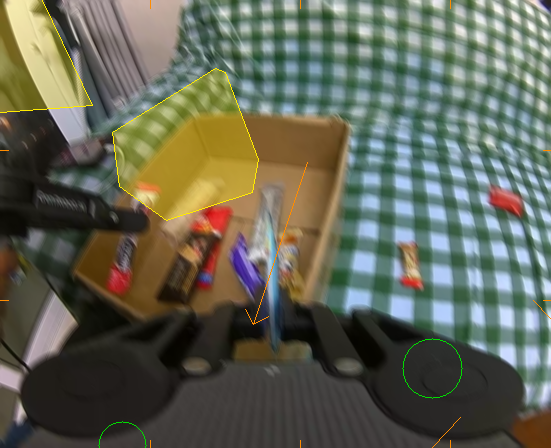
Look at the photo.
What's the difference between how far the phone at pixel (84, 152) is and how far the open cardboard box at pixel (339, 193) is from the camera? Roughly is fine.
9cm.

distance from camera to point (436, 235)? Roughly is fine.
34cm.

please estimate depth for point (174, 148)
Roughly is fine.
40cm.

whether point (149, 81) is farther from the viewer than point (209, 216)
Yes.

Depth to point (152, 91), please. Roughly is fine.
49cm.

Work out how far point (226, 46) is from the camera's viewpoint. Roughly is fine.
55cm.

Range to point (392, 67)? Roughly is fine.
47cm.

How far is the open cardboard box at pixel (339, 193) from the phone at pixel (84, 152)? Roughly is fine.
43cm.

